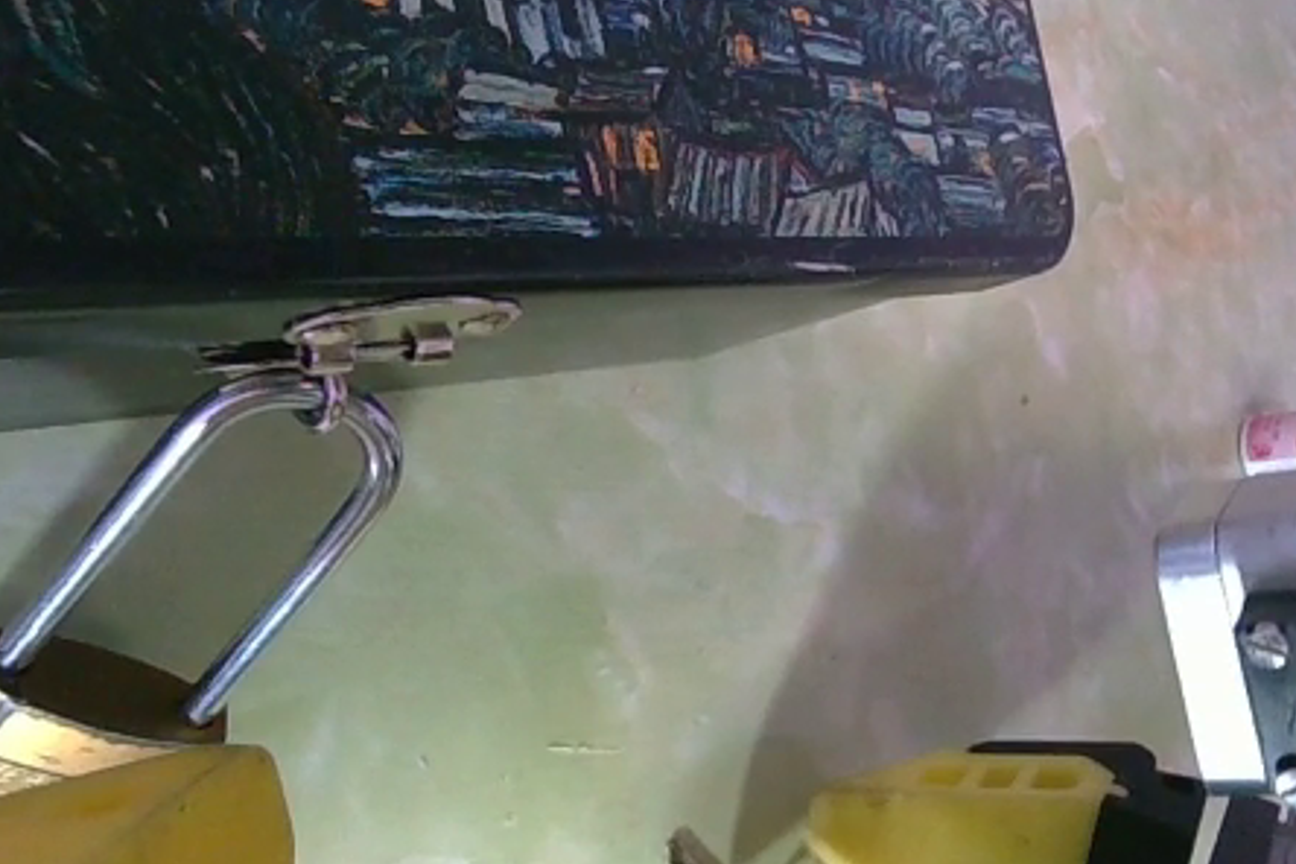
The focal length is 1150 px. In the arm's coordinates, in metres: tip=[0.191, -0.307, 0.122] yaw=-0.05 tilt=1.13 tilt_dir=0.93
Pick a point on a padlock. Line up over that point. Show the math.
Padlock: at (27, 707)
Where the gripper would land: (251, 744)
Error right in the picture ≈ -0.036 m
Error up in the picture ≈ 0.002 m
Picture right, in the arm's axes = (cos(yaw), sin(yaw)) = (cos(-0.05), sin(-0.05)) = (0.999, -0.050)
Picture up, in the arm's axes = (-sin(yaw), cos(yaw)) = (0.050, 0.999)
Move = error right × picture right + error up × picture up = -0.036 × (0.999, -0.050) + 0.002 × (0.050, 0.999) = (-0.036, 0.004) m
Goal = tip + move = (0.191, -0.307) + (-0.036, 0.004) = (0.155, -0.303) m
Length of the move = √((-0.036)² + 0.004²) = 0.036 m
Lined up already (within 0.02 m)? 0.036 ≥ 0.02, so no
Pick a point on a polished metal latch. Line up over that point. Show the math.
Polished metal latch: at (415, 328)
Where the gripper would land: (251, 744)
Error right in the picture ≈ -0.025 m (as if seen from straight overhead; perspective puts the point's pixel right of the landing spot)
Error up in the picture ≈ 0.037 m
Picture right, in the arm's axes = (cos(yaw), sin(yaw)) = (cos(-0.05), sin(-0.05)) = (0.999, -0.050)
Picture up, in the arm's axes = (-sin(yaw), cos(yaw)) = (0.050, 0.999)
Move = error right × picture right + error up × picture up = -0.025 × (0.999, -0.050) + 0.037 × (0.050, 0.999) = (-0.023, 0.038) m
Goal = tip + move = (0.191, -0.307) + (-0.023, 0.038) = (0.168, -0.269) m
Length of the move = √((-0.023)² + 0.038²) = 0.044 m
Lined up already (within 0.02 m)? 0.044 ≥ 0.02, so no
